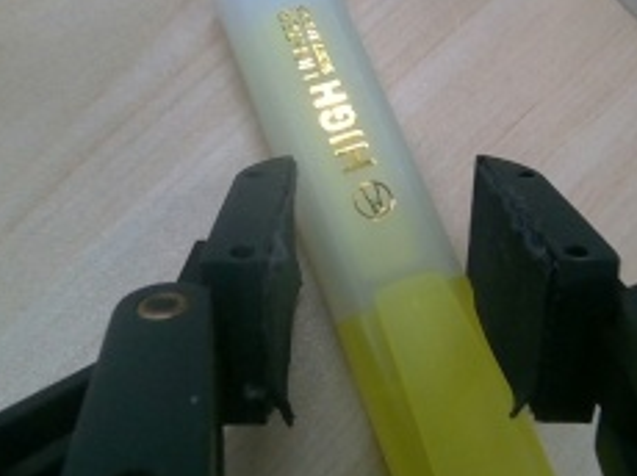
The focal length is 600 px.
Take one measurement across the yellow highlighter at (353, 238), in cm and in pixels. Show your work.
True span ≈ 2.1 cm
Edges: (310, 258), (429, 206)
Apparent span = √((429 - 310)² + (258 - 206)²) = 130 px
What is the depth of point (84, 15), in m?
0.135
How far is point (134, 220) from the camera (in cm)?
11.8
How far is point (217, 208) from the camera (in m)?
0.121
